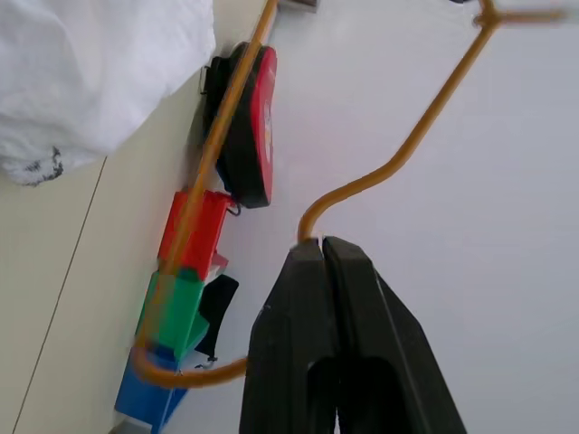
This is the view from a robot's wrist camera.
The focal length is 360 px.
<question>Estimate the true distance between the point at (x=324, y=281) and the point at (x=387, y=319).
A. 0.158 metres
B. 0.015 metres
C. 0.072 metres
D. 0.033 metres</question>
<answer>B</answer>
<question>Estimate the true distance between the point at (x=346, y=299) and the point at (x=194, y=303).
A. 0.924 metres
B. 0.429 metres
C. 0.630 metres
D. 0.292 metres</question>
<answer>B</answer>
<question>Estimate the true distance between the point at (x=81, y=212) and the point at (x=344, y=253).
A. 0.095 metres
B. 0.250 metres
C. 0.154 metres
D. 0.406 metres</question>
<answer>B</answer>
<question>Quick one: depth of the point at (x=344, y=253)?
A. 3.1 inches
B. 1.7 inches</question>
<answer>A</answer>
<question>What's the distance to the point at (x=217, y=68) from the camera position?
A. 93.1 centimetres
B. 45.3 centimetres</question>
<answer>B</answer>
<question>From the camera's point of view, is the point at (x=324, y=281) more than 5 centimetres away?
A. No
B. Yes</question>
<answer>B</answer>
